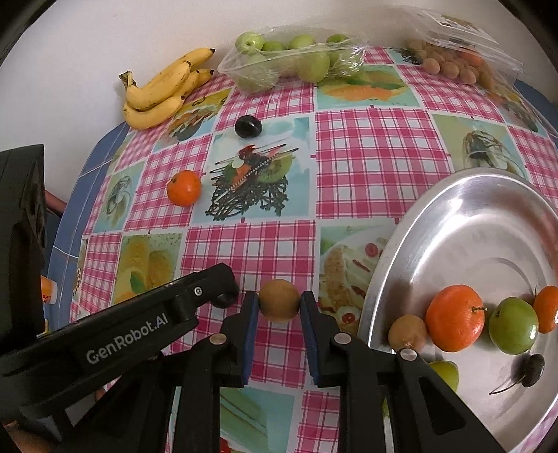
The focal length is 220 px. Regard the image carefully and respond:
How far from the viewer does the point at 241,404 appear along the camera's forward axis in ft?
0.407

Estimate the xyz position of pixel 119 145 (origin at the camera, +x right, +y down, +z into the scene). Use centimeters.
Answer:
(-36.6, -19.5, 38.3)

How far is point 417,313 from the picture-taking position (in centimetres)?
11.5

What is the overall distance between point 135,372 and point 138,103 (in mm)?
432

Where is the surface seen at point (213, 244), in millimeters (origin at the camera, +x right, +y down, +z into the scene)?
(-57, 15, 187)

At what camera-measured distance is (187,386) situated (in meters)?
0.050

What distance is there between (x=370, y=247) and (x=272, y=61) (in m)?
0.221

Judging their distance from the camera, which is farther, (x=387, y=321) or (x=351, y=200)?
(x=351, y=200)

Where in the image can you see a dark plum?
(534,369)

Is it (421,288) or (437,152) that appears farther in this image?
(437,152)

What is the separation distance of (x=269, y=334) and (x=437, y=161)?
0.655 feet

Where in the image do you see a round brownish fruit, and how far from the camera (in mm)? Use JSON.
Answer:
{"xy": [279, 307], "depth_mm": 120}

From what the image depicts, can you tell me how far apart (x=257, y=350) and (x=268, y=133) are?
0.204 meters

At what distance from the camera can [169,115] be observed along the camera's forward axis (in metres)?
0.313

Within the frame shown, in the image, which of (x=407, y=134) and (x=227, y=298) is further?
(x=407, y=134)

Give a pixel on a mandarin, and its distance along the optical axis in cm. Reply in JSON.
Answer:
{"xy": [455, 319], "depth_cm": 8.1}

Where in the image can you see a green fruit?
(513, 326)

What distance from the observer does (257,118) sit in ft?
0.761

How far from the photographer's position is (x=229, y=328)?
8.5 centimetres

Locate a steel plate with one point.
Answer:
[475,228]

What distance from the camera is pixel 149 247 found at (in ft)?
0.700

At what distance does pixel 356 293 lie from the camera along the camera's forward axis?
0.137 metres

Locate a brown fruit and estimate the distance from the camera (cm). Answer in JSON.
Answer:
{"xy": [408, 332], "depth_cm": 9.7}
